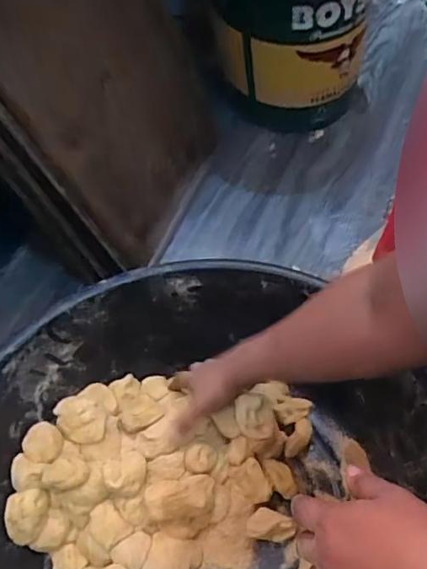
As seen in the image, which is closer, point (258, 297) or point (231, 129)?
point (258, 297)

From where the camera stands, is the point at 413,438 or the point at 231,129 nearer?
the point at 413,438

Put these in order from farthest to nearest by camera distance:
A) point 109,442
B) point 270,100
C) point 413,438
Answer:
point 270,100 > point 109,442 > point 413,438

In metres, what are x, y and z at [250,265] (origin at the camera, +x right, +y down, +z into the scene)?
(0.051, -0.015, 0.637)

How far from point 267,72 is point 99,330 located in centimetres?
51.0

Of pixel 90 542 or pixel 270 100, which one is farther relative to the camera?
pixel 270 100

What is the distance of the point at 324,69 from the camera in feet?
2.909

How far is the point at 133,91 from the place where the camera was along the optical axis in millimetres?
848

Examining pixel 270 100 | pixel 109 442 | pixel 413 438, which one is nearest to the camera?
pixel 413 438

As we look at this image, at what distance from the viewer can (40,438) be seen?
1.988 feet

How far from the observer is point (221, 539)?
1.858ft

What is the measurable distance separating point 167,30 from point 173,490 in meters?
0.669

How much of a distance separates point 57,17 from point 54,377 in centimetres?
41.7

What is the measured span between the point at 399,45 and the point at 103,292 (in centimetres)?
85.2

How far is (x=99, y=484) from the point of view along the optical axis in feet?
1.910

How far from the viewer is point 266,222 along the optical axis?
2.903 feet

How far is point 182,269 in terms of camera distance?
0.648 metres

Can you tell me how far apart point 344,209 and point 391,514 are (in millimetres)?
692

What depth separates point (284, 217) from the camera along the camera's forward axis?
88.2cm

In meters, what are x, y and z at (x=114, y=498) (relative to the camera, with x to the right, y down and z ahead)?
(-0.116, 0.255, 0.573)

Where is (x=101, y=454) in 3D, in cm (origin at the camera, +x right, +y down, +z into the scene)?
(-13.3, 21.2, 60.8)

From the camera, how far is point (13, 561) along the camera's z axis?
21.66 inches

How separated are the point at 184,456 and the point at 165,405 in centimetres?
8.1
